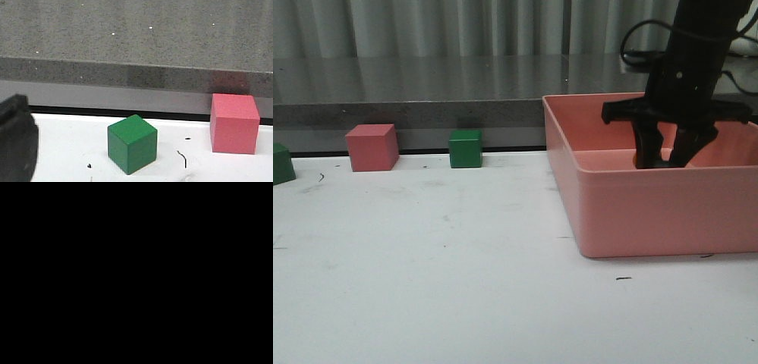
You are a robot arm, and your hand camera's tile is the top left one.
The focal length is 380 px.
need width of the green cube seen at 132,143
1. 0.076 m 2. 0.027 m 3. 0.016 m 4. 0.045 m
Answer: 1
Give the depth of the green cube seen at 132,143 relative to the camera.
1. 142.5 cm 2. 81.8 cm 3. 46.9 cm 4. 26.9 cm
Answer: 3
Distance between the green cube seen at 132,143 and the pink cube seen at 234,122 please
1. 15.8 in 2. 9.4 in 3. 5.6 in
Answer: 3
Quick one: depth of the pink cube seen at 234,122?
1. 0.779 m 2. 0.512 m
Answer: 2
